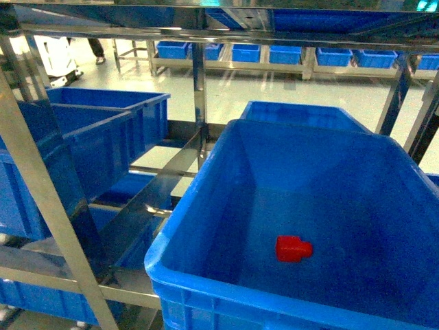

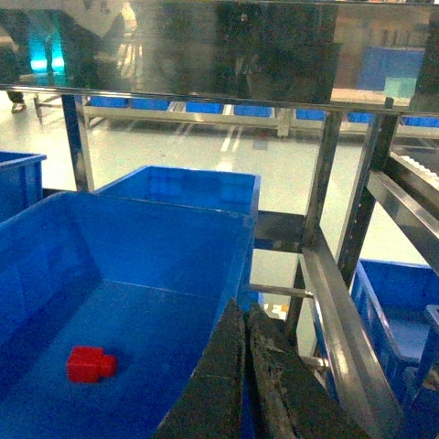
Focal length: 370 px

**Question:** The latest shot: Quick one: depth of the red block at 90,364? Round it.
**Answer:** 45 cm.

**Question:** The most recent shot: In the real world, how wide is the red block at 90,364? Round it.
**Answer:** 6 cm.

